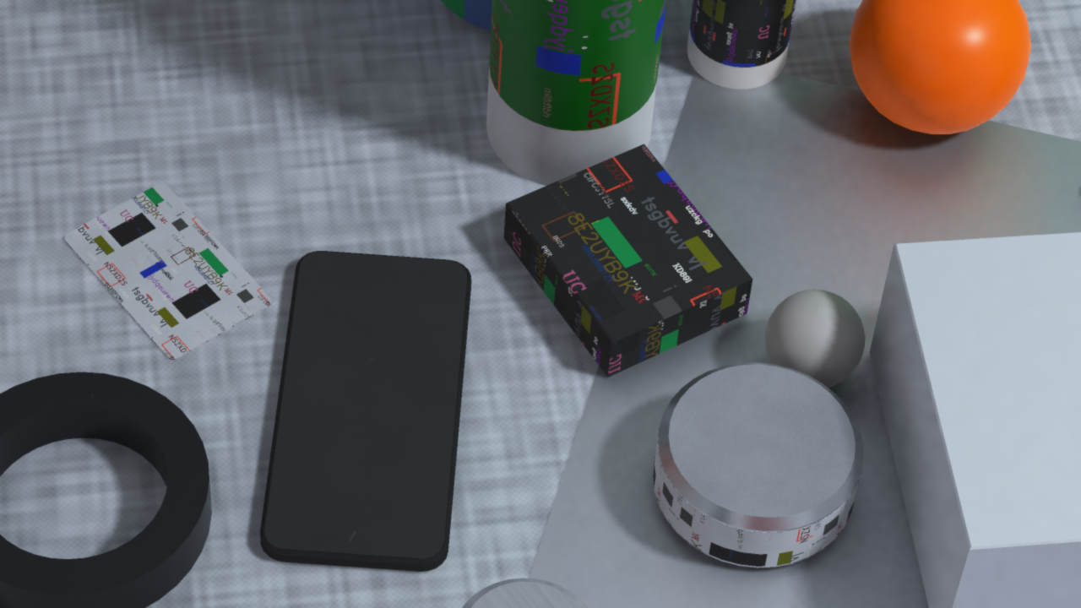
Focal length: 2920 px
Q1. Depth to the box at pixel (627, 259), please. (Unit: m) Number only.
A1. 1.3

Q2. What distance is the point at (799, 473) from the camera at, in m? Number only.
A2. 1.2

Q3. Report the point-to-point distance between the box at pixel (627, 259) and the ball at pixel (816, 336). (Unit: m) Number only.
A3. 0.1

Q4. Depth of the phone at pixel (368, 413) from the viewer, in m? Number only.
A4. 1.2

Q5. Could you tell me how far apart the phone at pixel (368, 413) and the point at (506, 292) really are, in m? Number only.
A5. 0.1

